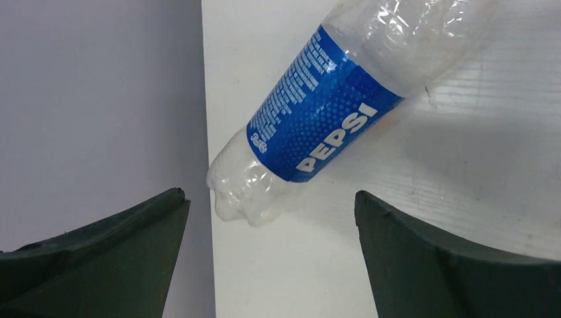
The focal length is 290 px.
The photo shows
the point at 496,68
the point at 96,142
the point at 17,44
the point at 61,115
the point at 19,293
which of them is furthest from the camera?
the point at 96,142

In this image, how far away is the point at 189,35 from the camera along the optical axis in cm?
28.8

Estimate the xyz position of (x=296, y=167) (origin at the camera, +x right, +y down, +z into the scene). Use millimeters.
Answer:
(10, 3, 165)

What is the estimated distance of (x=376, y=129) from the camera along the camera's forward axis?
184 millimetres

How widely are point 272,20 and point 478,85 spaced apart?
0.143m

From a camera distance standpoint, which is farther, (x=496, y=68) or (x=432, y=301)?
(x=496, y=68)

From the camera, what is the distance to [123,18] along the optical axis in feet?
0.787

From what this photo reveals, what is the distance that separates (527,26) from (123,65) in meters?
0.277

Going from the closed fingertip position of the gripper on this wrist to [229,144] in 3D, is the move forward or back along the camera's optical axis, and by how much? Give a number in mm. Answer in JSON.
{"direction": "forward", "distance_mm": 50}

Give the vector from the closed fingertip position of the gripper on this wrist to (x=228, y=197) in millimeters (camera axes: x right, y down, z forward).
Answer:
(-32, 9, 60)

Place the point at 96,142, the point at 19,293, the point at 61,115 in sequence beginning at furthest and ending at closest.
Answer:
the point at 96,142 > the point at 61,115 > the point at 19,293

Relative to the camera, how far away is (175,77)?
0.942 feet

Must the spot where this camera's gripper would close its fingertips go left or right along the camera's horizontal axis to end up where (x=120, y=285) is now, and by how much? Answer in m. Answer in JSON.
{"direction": "left", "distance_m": 0.044}

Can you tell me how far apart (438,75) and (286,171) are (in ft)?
0.304

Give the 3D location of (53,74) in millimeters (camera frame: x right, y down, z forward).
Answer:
(-167, -65, 210)

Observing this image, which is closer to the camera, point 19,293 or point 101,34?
point 19,293

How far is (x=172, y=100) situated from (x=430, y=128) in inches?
9.28

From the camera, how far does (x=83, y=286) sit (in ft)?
0.235

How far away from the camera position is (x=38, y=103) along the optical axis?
0.677ft

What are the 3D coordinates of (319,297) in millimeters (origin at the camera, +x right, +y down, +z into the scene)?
(35, 117, 247)

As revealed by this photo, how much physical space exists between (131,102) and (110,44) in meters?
0.049

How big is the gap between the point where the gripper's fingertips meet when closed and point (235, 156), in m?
0.053

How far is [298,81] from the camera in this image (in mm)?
145

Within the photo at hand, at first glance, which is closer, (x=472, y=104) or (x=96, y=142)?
(x=472, y=104)

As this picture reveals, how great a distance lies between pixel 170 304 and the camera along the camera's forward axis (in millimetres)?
338

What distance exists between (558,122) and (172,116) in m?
0.290

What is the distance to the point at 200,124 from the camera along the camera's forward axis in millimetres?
318
